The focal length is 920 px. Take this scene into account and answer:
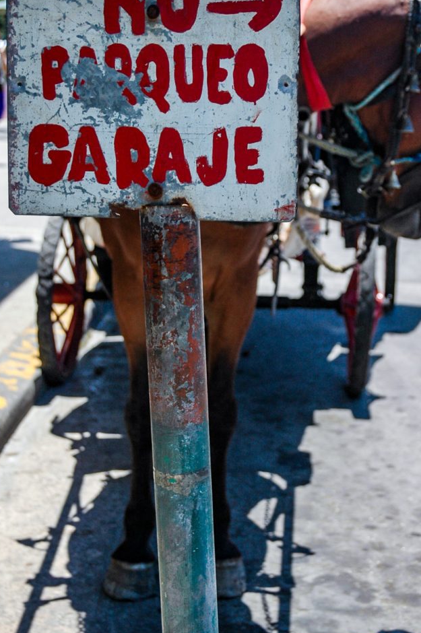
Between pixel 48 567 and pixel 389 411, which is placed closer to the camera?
pixel 48 567

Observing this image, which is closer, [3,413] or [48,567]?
[48,567]

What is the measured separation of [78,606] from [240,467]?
4.32 ft

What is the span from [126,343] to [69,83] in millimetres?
1690

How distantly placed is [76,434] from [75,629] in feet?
5.42

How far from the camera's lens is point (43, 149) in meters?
1.84

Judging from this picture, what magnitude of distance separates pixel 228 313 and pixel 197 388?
1.46 m

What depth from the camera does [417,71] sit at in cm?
314

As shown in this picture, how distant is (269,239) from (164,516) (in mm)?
2754

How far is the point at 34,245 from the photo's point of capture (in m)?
8.26

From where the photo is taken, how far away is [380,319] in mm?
6843

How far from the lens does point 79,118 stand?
1826 millimetres

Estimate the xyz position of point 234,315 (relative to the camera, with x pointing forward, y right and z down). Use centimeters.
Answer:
(337, 9, 0)

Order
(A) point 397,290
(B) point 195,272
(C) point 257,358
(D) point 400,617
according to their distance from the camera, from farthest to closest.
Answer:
(A) point 397,290, (C) point 257,358, (D) point 400,617, (B) point 195,272

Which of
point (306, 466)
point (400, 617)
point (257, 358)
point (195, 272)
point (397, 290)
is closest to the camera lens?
point (195, 272)

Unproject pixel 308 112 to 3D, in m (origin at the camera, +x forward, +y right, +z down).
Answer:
(3.19, 0.34, -0.71)

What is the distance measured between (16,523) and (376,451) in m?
1.84

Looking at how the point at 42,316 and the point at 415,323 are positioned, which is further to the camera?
the point at 415,323

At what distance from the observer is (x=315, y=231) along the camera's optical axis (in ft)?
17.7

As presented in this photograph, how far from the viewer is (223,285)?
331cm

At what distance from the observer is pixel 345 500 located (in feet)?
13.7

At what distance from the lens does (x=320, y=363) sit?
5959mm

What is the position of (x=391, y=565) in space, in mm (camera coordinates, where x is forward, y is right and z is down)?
(3619, 709, 977)
